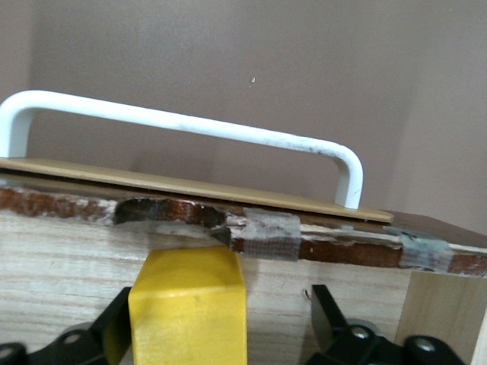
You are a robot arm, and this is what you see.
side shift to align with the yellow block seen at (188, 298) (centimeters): left: 1.3
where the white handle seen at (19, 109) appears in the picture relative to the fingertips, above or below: above
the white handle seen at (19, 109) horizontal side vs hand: left
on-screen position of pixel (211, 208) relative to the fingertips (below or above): above
